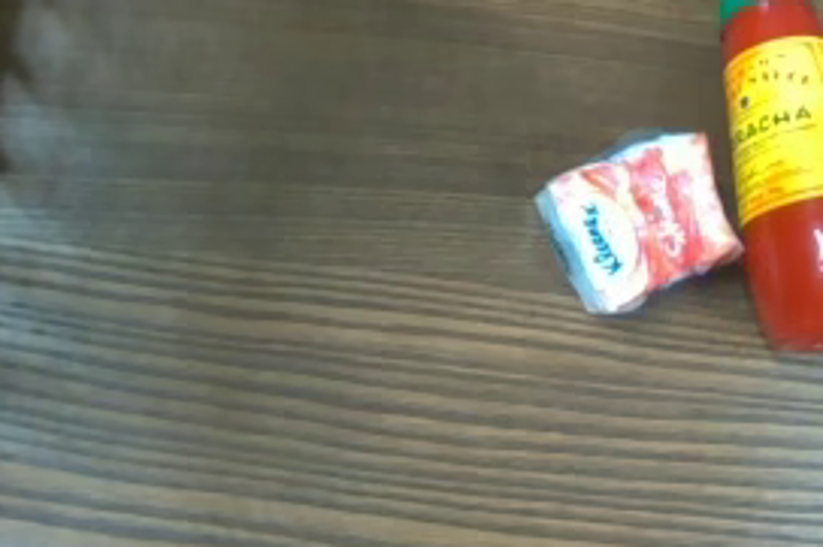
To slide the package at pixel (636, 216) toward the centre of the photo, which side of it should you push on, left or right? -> right
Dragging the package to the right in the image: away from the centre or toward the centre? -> away from the centre
